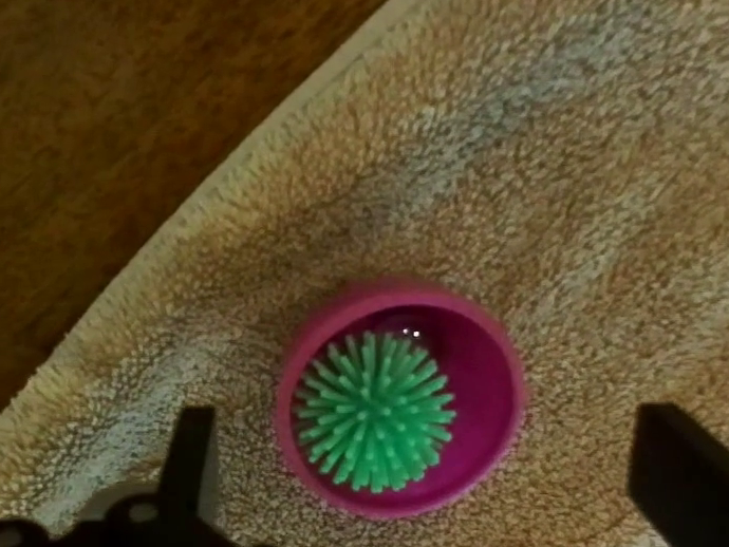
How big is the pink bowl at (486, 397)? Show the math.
Real size ≈ 6.0 cm
Opposite edges: (347, 513), (448, 292)
Size in the image = √((448 - 347)² + (513 - 292)²) = 243 px
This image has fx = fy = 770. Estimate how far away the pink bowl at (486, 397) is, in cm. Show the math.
Distance from the camera = focal length · real size / size in the image = 770 · 6.0 / 243 = 19.0 cm
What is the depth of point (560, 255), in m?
0.203
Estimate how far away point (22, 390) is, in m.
0.197
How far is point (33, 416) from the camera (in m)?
0.191
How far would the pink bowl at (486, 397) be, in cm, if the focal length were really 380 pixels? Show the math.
Distance from the camera = focal length · real size / size in the image = 380 · 6.0 / 243 = 9.4 cm
